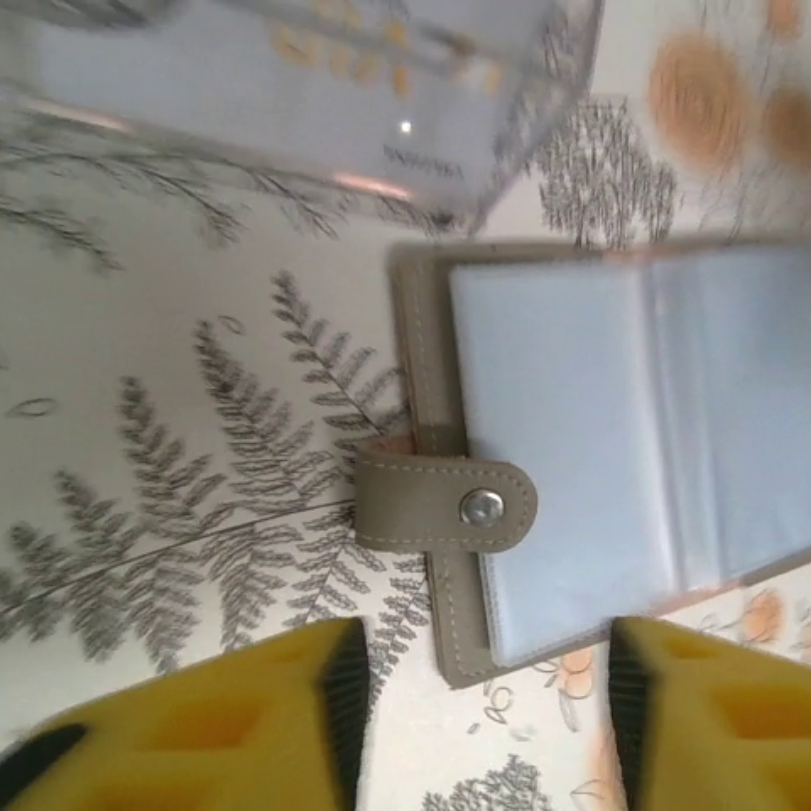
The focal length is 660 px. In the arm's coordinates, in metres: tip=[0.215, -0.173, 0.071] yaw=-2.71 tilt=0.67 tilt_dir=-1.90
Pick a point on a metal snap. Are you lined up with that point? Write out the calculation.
Metal snap: pixel (484, 507)
Where the gripper would land, going straight down: (352, 564)
Gap right in the image ~ 0.025 m
Gap up in the image ~ 0.013 m
Image right, in the arm's axes = (cos(yaw), sin(yaw)) = (cos(-2.71), sin(-2.71)) = (-0.908, -0.418)
Image up, in the arm's axes = (-sin(yaw), cos(yaw)) = (0.418, -0.908)
Move = gap right * image right + gap up * image up = 0.025 * (-0.908, -0.418) + 0.013 * (0.418, -0.908) = (-0.017, -0.022) m
New position = tip + move = (0.215, -0.173) + (-0.017, -0.022) = (0.198, -0.195) m
Length of the move = sqrt((-0.017)**2 + (-0.022)**2) = 0.028 m
Lined up (within 0.02 m)? 0.028 >= 0.02, so no
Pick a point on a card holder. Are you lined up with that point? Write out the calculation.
Card holder: pixel (656, 440)
Where the gripper would land, going straight down: (352, 564)
Gap right in the image ~ 0.082 m
Gap up in the image ~ 0.026 m
Image right, in the arm's axes = (cos(yaw), sin(yaw)) = (cos(-2.71), sin(-2.71)) = (-0.908, -0.418)
Image up, in the arm's axes = (-sin(yaw), cos(yaw)) = (0.418, -0.908)
Move = gap right * image right + gap up * image up = 0.082 * (-0.908, -0.418) + 0.026 * (0.418, -0.908) = (-0.064, -0.058) m
New position = tip + move = (0.215, -0.173) + (-0.064, -0.058) = (0.151, -0.231) m
Length of the move = sqrt((-0.064)**2 + (-0.058)**2) = 0.086 m
Lined up (within 0.02 m)? 0.086 >= 0.02, so no
